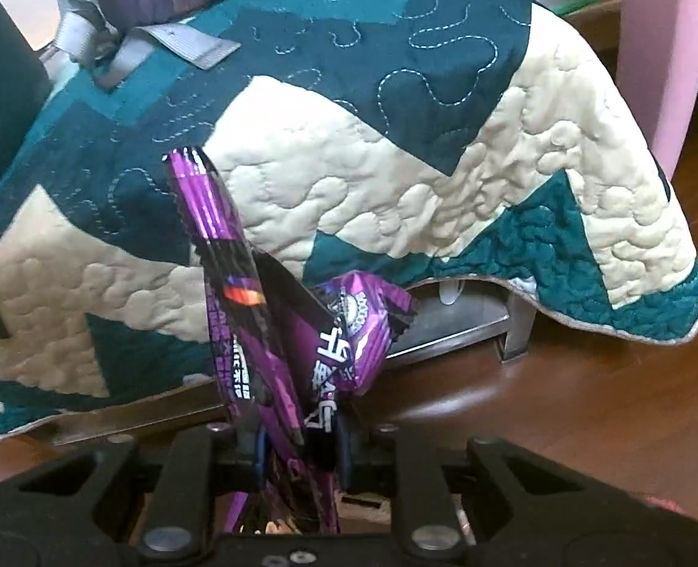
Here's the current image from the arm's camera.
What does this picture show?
A black gripper is holding a crumpled, shiny purple and black wrapper in front of a green and cream quilted cover.
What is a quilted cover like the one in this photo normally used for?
It is normally used to cover a bed or seat, or to keep someone warm.
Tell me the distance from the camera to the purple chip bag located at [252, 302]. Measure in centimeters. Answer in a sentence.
In this image, the depth of the purple chip bag located at [252, 302] is roughly 10.4 cm.
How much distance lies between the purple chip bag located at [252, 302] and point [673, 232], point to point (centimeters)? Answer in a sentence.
The segment joining the purple chip bag located at [252, 302] and point [673, 232] has a length of 25.1 cm.
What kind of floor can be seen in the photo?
The floor is a shiny reddish-brown one that looks like wood.
